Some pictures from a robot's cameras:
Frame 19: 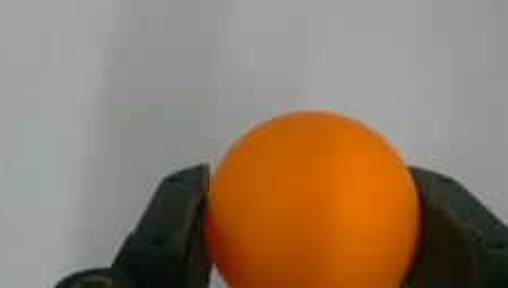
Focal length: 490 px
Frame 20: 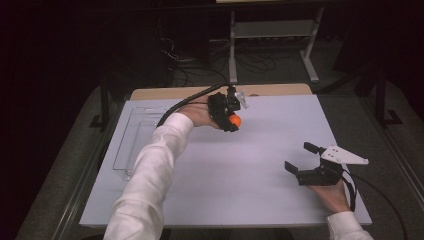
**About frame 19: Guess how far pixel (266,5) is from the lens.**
approx. 10.8 inches

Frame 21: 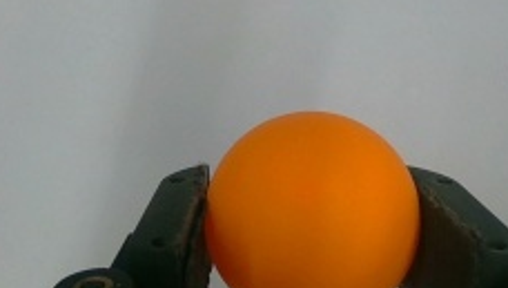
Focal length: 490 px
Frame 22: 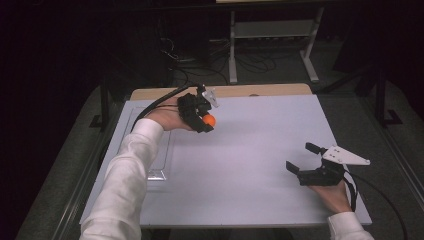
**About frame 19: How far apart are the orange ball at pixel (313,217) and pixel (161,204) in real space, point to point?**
approx. 1.0 inches

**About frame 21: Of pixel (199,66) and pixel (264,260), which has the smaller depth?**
pixel (264,260)

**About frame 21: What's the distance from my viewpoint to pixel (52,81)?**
approx. 12.7 inches

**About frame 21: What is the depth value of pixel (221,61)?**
approx. 11.6 inches

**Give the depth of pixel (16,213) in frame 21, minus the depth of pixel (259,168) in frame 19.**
9.2 inches

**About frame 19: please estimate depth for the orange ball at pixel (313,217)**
approx. 2.8 inches

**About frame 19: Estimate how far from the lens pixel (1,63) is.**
approx. 12.3 inches

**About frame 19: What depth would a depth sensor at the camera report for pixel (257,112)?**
approx. 10.4 inches

